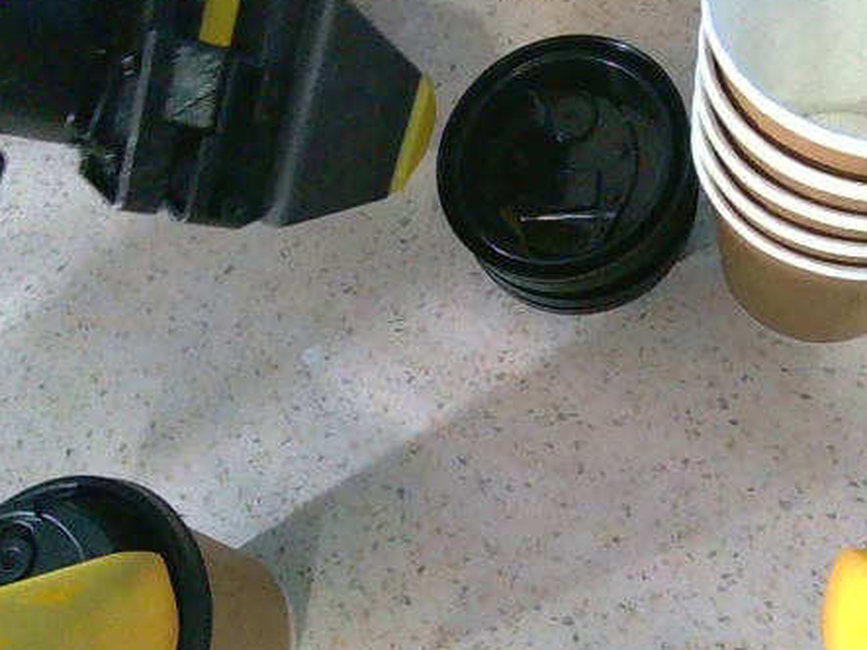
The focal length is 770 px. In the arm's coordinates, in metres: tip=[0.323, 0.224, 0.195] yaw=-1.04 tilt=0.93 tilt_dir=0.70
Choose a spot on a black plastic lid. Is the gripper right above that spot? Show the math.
Black plastic lid: at (566, 171)
Spot straight below the gripper: (610, 645)
Gap right in the picture ≈ -0.001 m
Gap up in the picture ≈ 0.162 m
Picture right, in the arm's axes = (cos(yaw), sin(yaw)) = (cos(-1.04), sin(-1.04)) = (0.506, -0.862)
Picture up, in the arm's axes = (-sin(yaw), cos(yaw)) = (0.862, 0.506)
Move = gap right × picture right + gap up × picture up = -0.001 × (0.506, -0.862) + 0.162 × (0.862, 0.506) = (0.139, 0.083) m
Goal = tip + move = (0.323, 0.224) + (0.139, 0.083) = (0.462, 0.307) m
Distance to move = √(0.139² + 0.083²) = 0.162 m
Lined up (within 0.02 m)? 0.162 ≥ 0.02, so no
